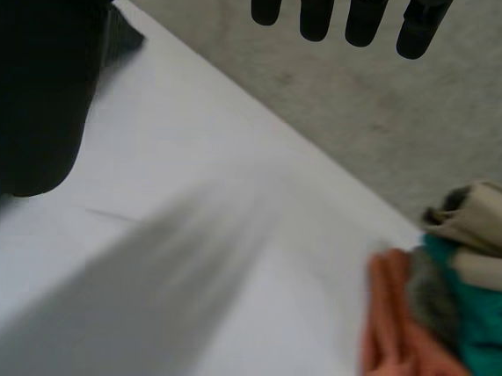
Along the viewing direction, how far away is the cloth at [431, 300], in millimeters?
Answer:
310 millimeters
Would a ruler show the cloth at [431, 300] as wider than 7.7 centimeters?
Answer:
No
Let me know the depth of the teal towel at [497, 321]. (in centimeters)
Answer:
26.3 centimeters
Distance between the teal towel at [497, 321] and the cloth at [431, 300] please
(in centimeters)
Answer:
5.4 centimeters
